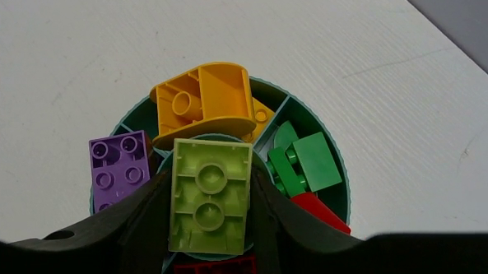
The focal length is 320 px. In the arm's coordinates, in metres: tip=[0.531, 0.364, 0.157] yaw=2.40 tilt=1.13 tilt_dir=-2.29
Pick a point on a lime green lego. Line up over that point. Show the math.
Lime green lego: pixel (211, 182)
Spot straight below the gripper: (211, 177)
Error right in the picture ≈ 0.001 m
Error up in the picture ≈ -0.004 m
Picture right, in the arm's axes = (cos(yaw), sin(yaw)) = (cos(2.40), sin(2.40)) = (-0.737, 0.675)
Picture up, in the arm's axes = (-sin(yaw), cos(yaw)) = (-0.675, -0.737)
Move = error right × picture right + error up × picture up = 0.001 × (-0.737, 0.675) + (-0.004) × (-0.675, -0.737) = (0.002, 0.004) m
Target = tip + move = (0.531, 0.364) + (0.002, 0.004) = (0.533, 0.368) m
Distance to move = √(0.002² + 0.004²) = 0.004 m
Lined up before the move (within 0.02 m)? 0.004 < 0.02, so yes
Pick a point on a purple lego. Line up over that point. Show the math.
Purple lego: pixel (119, 156)
Spot straight below the gripper: (211, 177)
Error right in the picture ≈ -0.052 m
Error up in the picture ≈ 0.014 m
Picture right, in the arm's axes = (cos(yaw), sin(yaw)) = (cos(2.40), sin(2.40)) = (-0.737, 0.675)
Picture up, in the arm's axes = (-sin(yaw), cos(yaw)) = (-0.675, -0.737)
Move = error right × picture right + error up × picture up = -0.052 × (-0.737, 0.675) + 0.014 × (-0.675, -0.737) = (0.029, -0.045) m
Target = tip + move = (0.531, 0.364) + (0.029, -0.045) = (0.560, 0.319) m
Distance to move = √(0.029² + (-0.045)²) = 0.054 m
Lined up before the move (within 0.02 m)? 0.054 ≥ 0.02, so no
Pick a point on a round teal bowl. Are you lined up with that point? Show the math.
Round teal bowl: pixel (287, 108)
Spot straight below the gripper: (211, 177)
Error right in the picture ≈ 0.043 m
Error up in the picture ≈ 0.049 m
Picture right, in the arm's axes = (cos(yaw), sin(yaw)) = (cos(2.40), sin(2.40)) = (-0.737, 0.675)
Picture up, in the arm's axes = (-sin(yaw), cos(yaw)) = (-0.675, -0.737)
Move = error right × picture right + error up × picture up = 0.043 × (-0.737, 0.675) + 0.049 × (-0.675, -0.737) = (-0.065, -0.007) m
Target = tip + move = (0.531, 0.364) + (-0.065, -0.007) = (0.466, 0.357) m
Distance to move = √((-0.065)² + (-0.007)²) = 0.065 m
Lined up (within 0.02 m)? 0.065 ≥ 0.02, so no
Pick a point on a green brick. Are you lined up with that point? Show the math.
Green brick: pixel (280, 167)
Spot straight below the gripper: (211, 177)
Error right in the picture ≈ 0.037 m
Error up in the picture ≈ 0.012 m
Picture right, in the arm's axes = (cos(yaw), sin(yaw)) = (cos(2.40), sin(2.40)) = (-0.737, 0.675)
Picture up, in the arm's axes = (-sin(yaw), cos(yaw)) = (-0.675, -0.737)
Move = error right × picture right + error up × picture up = 0.037 × (-0.737, 0.675) + 0.012 × (-0.675, -0.737) = (-0.035, 0.016) m
Target = tip + move = (0.531, 0.364) + (-0.035, 0.016) = (0.496, 0.380) m
Distance to move = √((-0.035)² + 0.016²) = 0.038 m
Lined up (within 0.02 m)? 0.038 ≥ 0.02, so no
